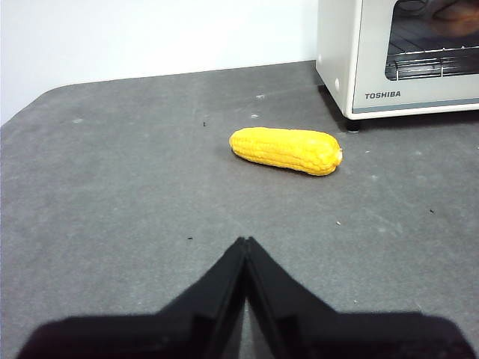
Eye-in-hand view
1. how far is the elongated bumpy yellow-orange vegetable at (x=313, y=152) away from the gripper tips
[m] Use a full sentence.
Right now, the elongated bumpy yellow-orange vegetable is 0.237 m from the gripper tips.
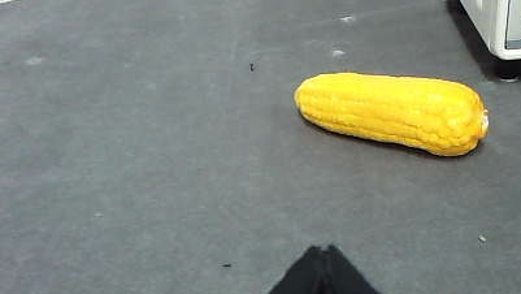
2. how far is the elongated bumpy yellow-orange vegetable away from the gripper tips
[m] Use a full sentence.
Right now, the elongated bumpy yellow-orange vegetable is 0.239 m from the gripper tips.
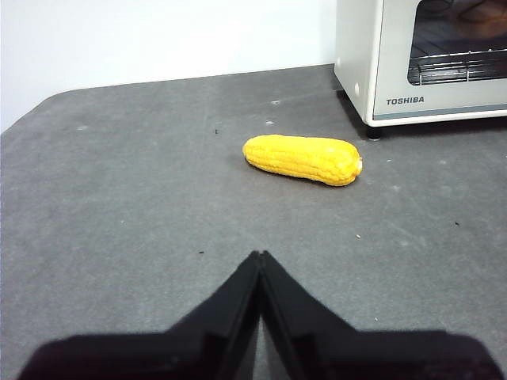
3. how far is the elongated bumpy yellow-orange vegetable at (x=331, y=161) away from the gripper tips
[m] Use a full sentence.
Right now, the elongated bumpy yellow-orange vegetable is 0.237 m from the gripper tips.
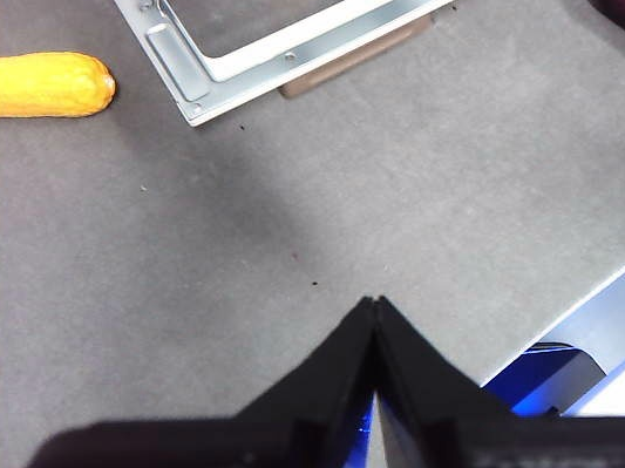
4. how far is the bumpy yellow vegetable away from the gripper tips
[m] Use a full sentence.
Right now, the bumpy yellow vegetable is 0.354 m from the gripper tips.
